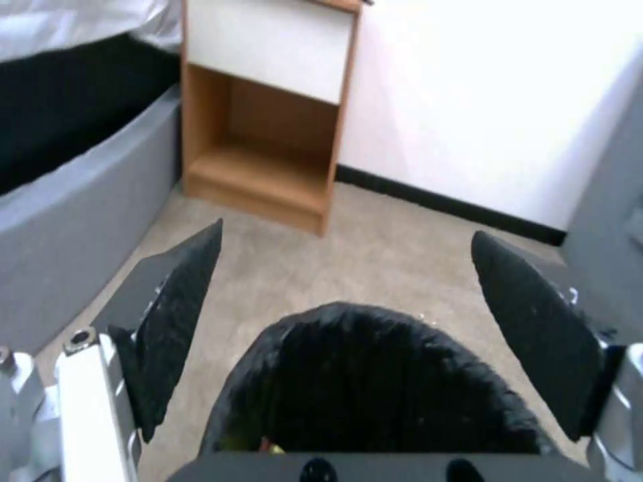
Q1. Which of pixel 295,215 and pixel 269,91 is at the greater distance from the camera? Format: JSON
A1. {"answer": "pixel 269,91"}

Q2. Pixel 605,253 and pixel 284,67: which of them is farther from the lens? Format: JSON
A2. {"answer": "pixel 605,253"}

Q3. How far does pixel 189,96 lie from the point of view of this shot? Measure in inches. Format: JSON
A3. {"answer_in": 31.3}

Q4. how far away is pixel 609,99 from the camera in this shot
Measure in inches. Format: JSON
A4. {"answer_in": 38.3}

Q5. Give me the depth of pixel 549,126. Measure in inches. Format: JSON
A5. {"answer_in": 40.2}

